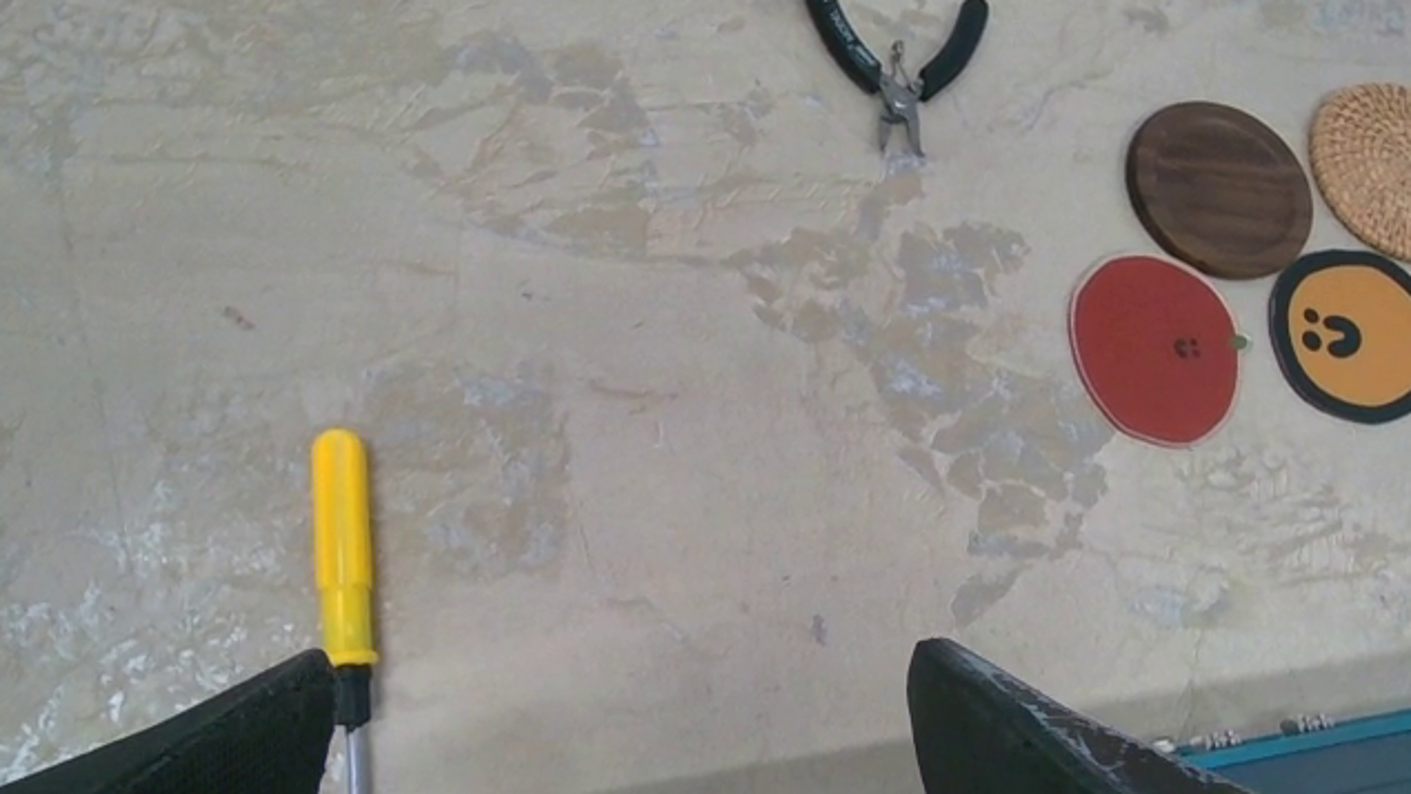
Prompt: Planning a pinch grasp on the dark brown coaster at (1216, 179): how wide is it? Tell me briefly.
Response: The real width of the dark brown coaster at (1216, 179) is roughly 9.0 cm.

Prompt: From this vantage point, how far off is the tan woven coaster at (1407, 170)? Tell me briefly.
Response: In camera coordinates, the tan woven coaster at (1407, 170) has a depth of 44.7 cm.

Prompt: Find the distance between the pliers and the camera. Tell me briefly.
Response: The depth of the pliers is 41.0 cm.

